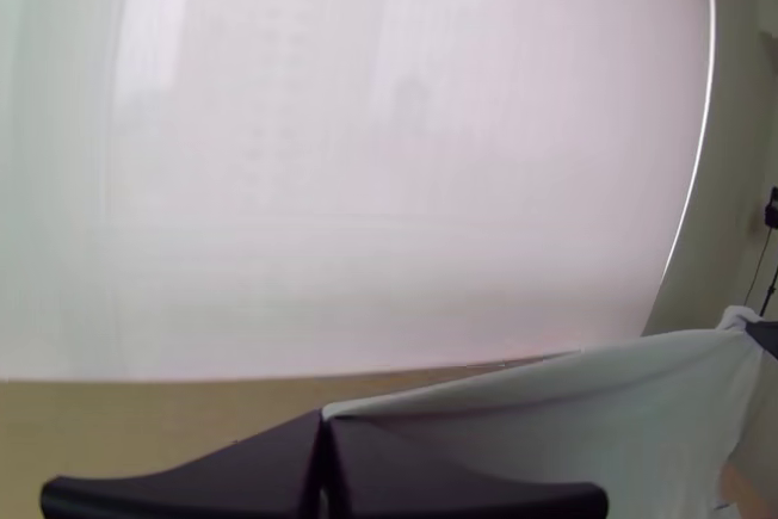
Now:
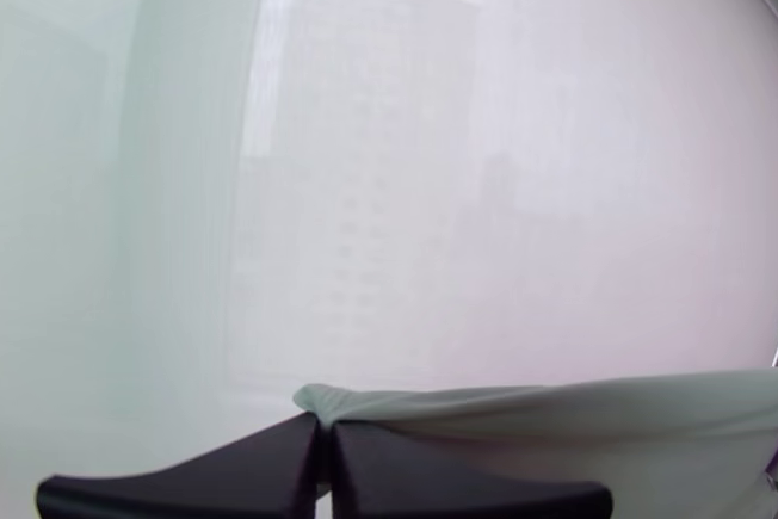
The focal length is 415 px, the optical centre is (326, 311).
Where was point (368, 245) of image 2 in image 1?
[214, 27]
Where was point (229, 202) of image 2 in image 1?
[100, 4]
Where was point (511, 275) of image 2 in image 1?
[350, 53]
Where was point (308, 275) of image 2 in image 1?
[162, 54]
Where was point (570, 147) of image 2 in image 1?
out of view
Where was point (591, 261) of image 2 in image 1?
[434, 51]
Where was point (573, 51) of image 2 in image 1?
out of view
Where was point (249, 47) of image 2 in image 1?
out of view
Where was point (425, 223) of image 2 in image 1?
[265, 9]
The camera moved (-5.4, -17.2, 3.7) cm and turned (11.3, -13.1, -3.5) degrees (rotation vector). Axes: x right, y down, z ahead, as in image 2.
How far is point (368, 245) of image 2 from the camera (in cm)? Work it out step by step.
Match in image 1: (214, 27)
Lens distortion: too large to triangulate
Depth ≈ 39.1 cm
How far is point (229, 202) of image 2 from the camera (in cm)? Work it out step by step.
Match in image 1: (100, 4)
Lens distortion: too large to triangulate
Depth ≈ 36.9 cm
